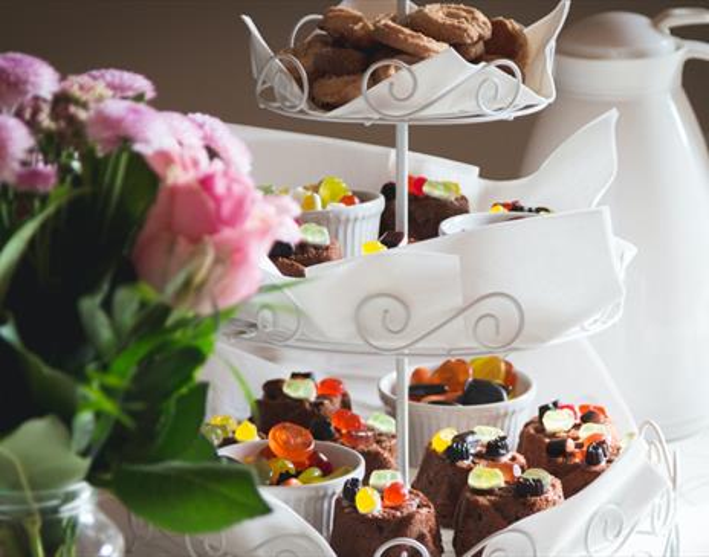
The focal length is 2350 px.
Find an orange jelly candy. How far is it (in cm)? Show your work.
Position in the image: (291, 441)
Edge pixels: (269, 432), (312, 450)
Apparent span = √((312 − 269)² + (450 − 432)²) = 47 px
True span ≈ 2.8 cm
Depth = focal length × true span ÷ apparent span = 2350 × 2.8 ÷ 47 = 140.0 cm
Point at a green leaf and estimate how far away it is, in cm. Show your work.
Position in the image: (190, 495)
Edge pixels: (113, 489), (265, 502)
Apparent span = √((265 − 113)² + (502 − 489)²) = 153 px
True span ≈ 6.5 cm
Depth = focal length × true span ÷ apparent span = 2350 × 6.5 ÷ 153 = 99.8 cm
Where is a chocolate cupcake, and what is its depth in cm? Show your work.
Position in the image: (460, 463)
Edge pixels: (419, 490), (506, 438)
Apparent span = √((506 − 419)² + (490 − 438)²) = 101 px
True span ≈ 6.2 cm
Depth = focal length × true span ÷ apparent span = 2350 × 6.2 ÷ 101 = 144.3 cm
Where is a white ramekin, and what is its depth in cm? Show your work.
Position in the image: (460, 415)
Edge pixels: (388, 412), (532, 411)
Apparent span = √((532 − 388)² + (412 − 411)²) = 144 px
True span ≈ 9.3 cm
Depth = focal length × true span ÷ apparent span = 2350 × 9.3 ÷ 144 = 151.8 cm
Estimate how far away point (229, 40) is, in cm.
195.9
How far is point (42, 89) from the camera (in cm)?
99.4
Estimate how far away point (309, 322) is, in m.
1.300
